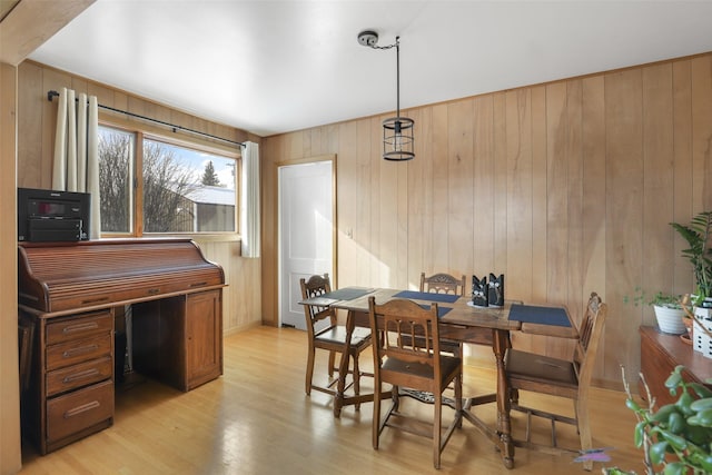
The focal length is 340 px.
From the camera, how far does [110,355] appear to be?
2.29 metres

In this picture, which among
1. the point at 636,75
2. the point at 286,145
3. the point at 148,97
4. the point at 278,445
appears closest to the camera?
the point at 278,445

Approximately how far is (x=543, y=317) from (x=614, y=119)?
1.91 m

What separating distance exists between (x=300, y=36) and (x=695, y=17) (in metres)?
2.47

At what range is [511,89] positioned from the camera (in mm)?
3146

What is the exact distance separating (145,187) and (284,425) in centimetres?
268

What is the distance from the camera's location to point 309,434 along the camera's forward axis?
2.18m

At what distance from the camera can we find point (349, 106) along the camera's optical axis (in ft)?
11.7

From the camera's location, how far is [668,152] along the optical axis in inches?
104

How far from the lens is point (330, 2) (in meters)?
1.95

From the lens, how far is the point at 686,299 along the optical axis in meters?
2.41

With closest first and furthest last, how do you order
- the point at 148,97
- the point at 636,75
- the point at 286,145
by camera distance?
the point at 636,75 < the point at 148,97 < the point at 286,145

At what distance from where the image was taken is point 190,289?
9.02ft

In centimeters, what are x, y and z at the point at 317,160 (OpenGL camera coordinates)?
(-48, 96, -426)

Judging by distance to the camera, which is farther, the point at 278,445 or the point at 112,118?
the point at 112,118

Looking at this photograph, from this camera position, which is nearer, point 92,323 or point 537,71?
point 92,323

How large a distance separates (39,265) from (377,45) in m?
2.63

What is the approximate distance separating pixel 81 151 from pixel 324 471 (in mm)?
2958

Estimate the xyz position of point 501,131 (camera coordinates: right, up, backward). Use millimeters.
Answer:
(1369, 996, -3203)

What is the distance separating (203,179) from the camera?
4.04 metres

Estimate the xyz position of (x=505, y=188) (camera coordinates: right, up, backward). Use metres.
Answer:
(1.41, 0.46, -3.20)

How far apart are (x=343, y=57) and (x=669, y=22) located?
2.12 meters
